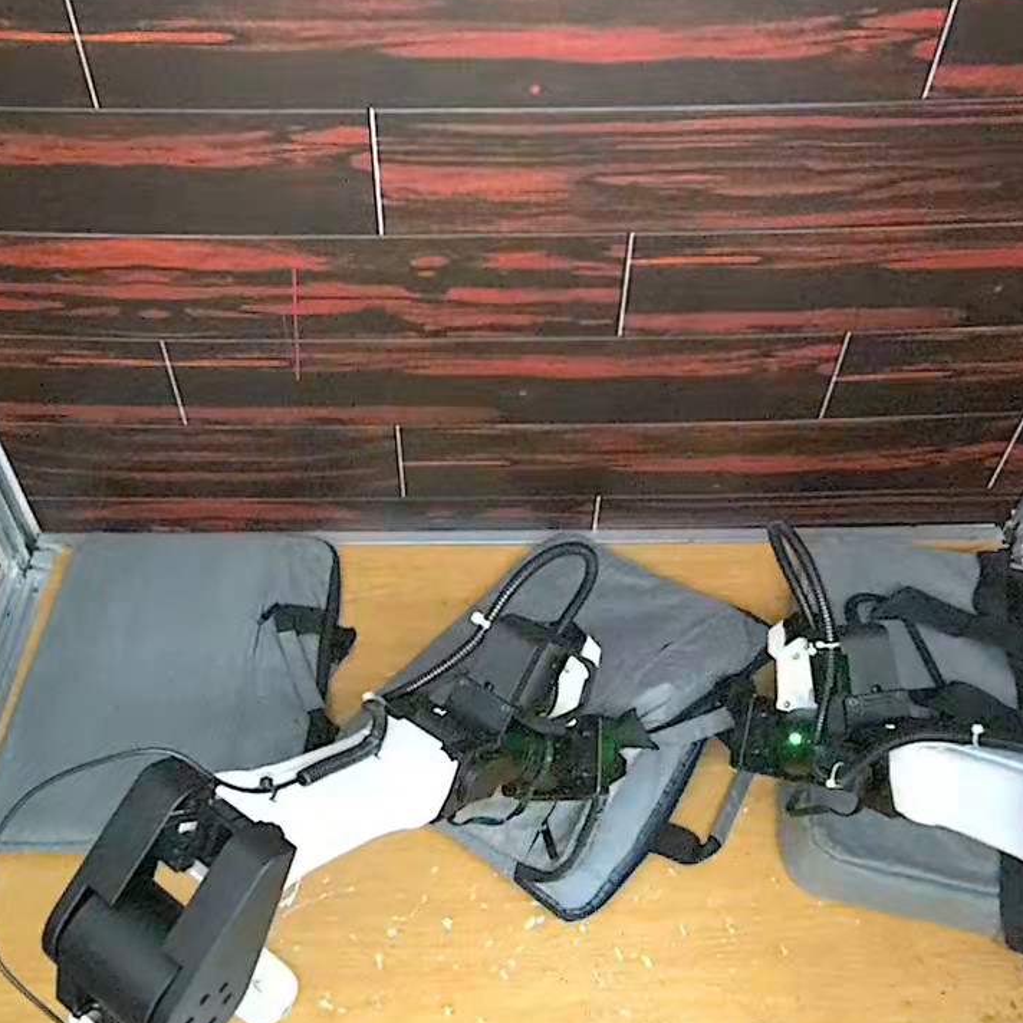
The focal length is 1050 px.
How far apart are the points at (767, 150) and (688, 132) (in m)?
0.070
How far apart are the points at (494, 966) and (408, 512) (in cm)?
53.2
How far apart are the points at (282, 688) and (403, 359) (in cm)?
34.9
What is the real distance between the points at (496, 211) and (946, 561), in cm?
59.4
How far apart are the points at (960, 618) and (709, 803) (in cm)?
33.4
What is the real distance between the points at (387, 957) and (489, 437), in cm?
54.9
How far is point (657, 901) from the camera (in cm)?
94.3
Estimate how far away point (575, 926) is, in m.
0.912
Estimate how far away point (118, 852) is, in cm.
53.2
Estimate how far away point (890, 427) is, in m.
1.135
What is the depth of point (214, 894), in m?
0.508
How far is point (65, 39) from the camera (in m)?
0.820
